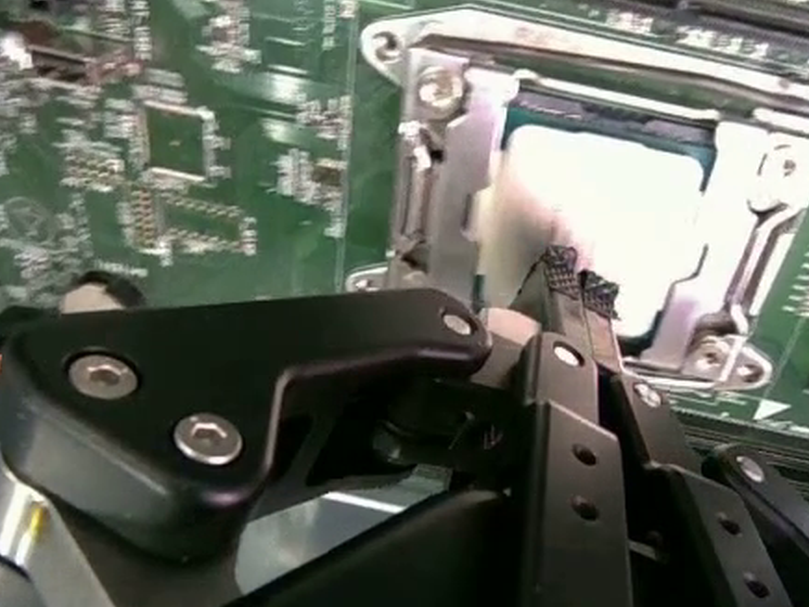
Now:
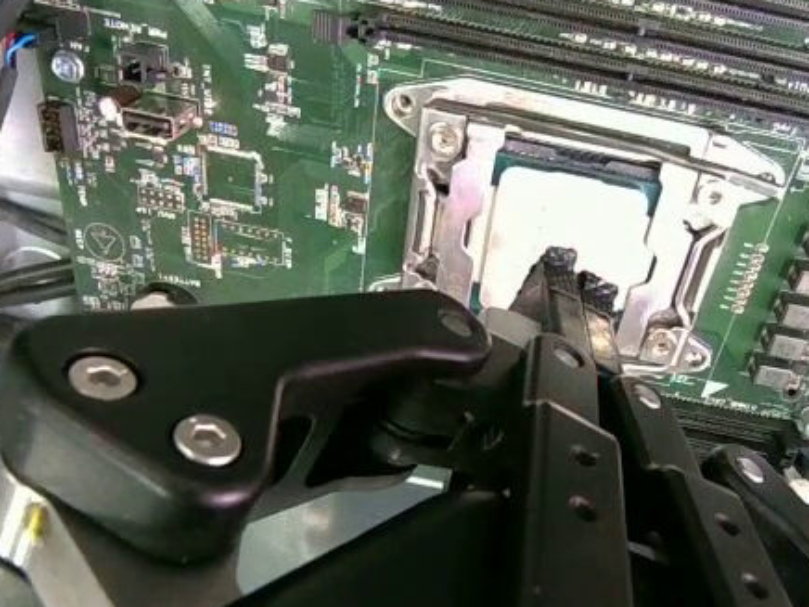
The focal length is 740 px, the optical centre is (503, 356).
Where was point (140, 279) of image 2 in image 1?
[75, 267]
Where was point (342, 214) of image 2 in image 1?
[313, 188]
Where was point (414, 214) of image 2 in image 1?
[402, 187]
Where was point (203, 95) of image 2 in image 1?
[136, 34]
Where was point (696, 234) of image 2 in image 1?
[761, 216]
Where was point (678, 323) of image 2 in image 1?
[731, 329]
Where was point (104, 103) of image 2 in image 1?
[9, 41]
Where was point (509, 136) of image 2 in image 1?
[522, 86]
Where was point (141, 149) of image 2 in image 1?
[65, 104]
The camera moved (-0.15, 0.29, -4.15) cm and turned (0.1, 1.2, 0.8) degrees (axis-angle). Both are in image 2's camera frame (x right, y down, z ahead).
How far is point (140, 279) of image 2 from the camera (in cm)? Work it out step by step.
In image 1: (75, 267)
Lens distortion: small
Without the rotation = (75, 267) rotated by (-0.1, -1.2, -0.8) degrees = (53, 273)
Parallax in x = 53 - 140 = -87 px
Pixels from centre = 53 - 503 = -450 px
Depth = (focal length · move right - pixels from centre · move ahead) / parallax = (740 · (-0.15) - (-450) · (-4.15)) / (-87) = (-111 - 1867.5) / (-87) = -1978.5 / (-87) = 22.7 cm
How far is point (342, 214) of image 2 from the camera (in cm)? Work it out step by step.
In image 1: (313, 188)
Lens distortion: small
Without the rotation = (313, 188) rotated by (-0.1, -1.2, -0.8) degrees = (294, 191)
Parallax in x = 294 - 342 = -48 px
Pixels from centre = 294 - 503 = -209 px
Depth = (focal length · move right - pixels from centre · move ahead) / parallax = (740 · (-0.15) - (-209) · (-4.15)) / (-48) = (-111 - 867.35) / (-48) = -978.35 / (-48) = 20.4 cm
